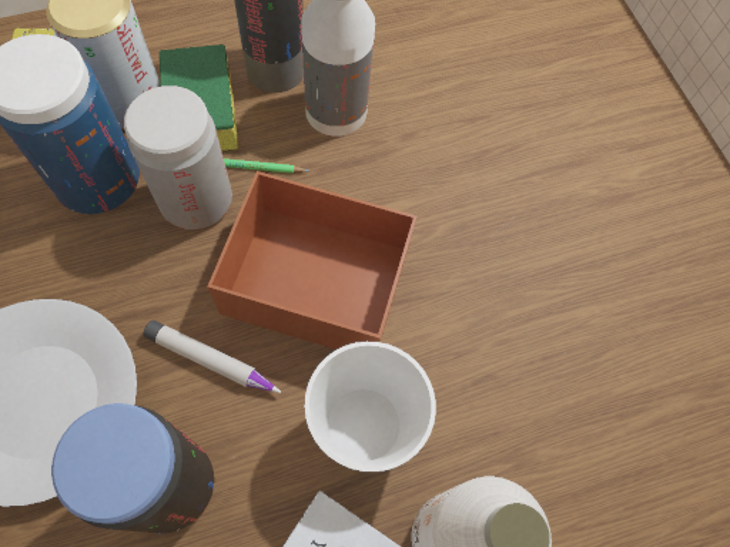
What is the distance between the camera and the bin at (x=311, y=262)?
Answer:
54.3 cm.
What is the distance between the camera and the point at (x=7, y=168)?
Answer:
56.7 cm.
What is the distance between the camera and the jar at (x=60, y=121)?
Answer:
44.3 cm.
